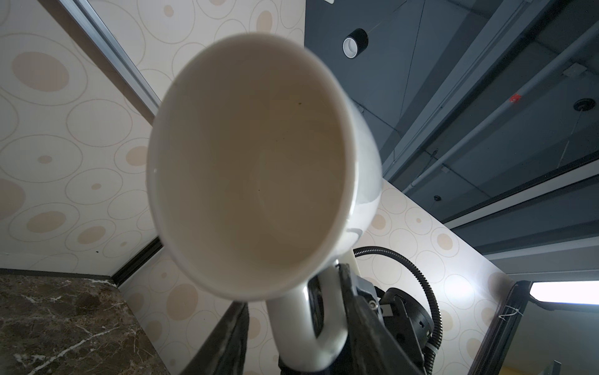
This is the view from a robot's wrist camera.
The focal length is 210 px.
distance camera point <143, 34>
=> Around 38.7 centimetres.
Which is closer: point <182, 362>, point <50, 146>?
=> Point <50, 146>.
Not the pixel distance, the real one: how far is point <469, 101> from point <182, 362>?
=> Around 310.5 centimetres.
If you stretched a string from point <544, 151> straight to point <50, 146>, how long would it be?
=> Around 339.4 centimetres.
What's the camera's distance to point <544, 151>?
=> Around 208.3 centimetres.
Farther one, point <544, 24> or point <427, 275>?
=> Point <544, 24>.
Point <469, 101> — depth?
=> Around 228.7 centimetres.
